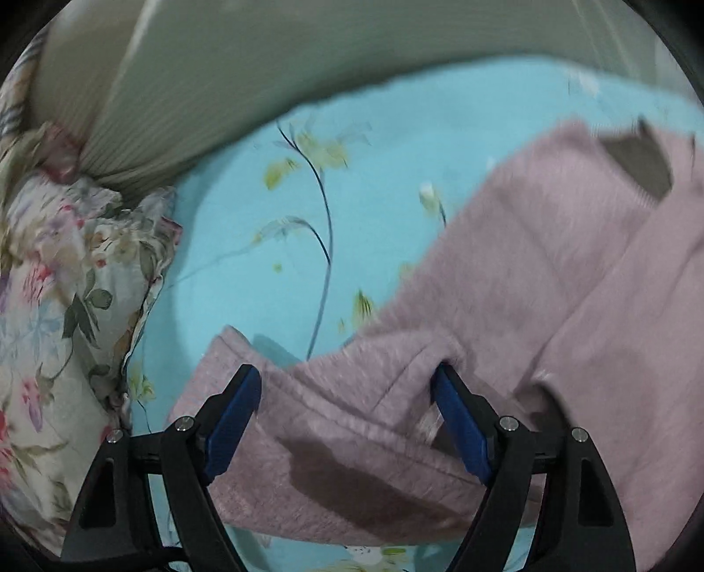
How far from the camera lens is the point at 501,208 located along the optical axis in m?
0.139

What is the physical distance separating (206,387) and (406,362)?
112 millimetres

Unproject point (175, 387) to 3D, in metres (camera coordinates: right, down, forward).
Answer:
(-0.150, 0.080, 0.194)

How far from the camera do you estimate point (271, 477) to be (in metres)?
0.114

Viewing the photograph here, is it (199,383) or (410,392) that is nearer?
(410,392)

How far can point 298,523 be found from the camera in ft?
0.335

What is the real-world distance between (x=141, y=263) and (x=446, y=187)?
30.7 centimetres

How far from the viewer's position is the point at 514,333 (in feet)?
0.407

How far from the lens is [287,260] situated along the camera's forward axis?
192 millimetres

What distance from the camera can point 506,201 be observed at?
0.139 metres

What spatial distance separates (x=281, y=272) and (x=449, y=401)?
14.1 centimetres

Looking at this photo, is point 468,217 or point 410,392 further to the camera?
point 468,217

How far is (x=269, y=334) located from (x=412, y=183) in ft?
0.483

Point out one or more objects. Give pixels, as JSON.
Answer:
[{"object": "floral pillow", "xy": [57, 286]}]

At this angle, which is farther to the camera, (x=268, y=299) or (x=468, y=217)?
(x=268, y=299)

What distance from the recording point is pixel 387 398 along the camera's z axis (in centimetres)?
11.3

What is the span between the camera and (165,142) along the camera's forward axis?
22.2cm

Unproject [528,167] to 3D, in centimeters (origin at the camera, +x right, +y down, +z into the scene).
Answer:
(12.4, -8.8, 13.9)
